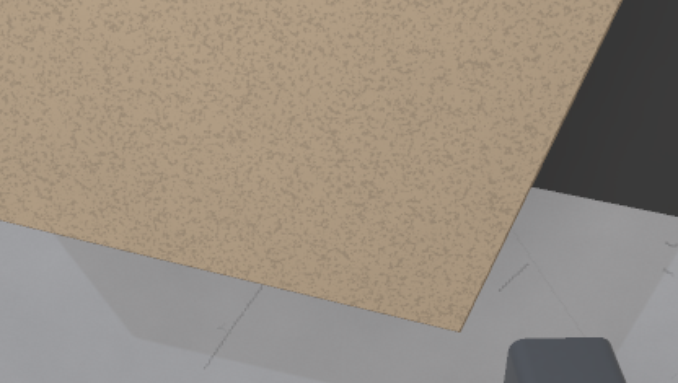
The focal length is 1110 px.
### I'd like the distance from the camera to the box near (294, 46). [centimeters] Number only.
24.6

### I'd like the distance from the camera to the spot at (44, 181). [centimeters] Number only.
26.4

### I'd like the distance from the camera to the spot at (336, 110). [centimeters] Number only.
25.5

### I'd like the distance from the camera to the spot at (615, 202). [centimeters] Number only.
31.0

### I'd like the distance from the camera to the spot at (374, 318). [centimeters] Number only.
33.2

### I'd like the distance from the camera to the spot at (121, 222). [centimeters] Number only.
27.0

